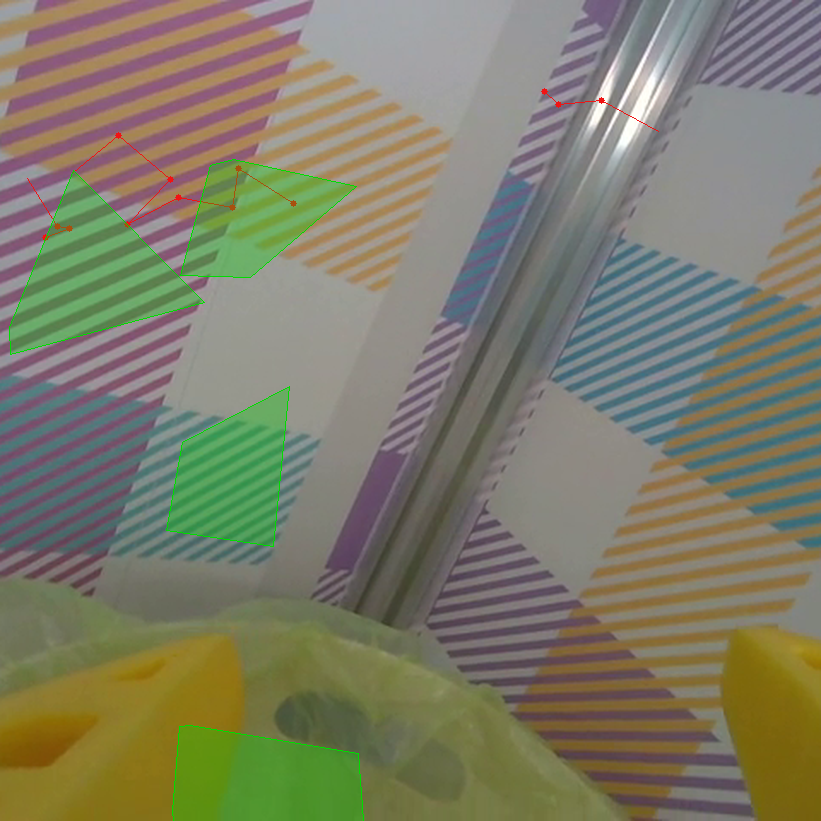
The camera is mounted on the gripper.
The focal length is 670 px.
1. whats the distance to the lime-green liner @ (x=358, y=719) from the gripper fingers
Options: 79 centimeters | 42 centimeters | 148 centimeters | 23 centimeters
23 centimeters
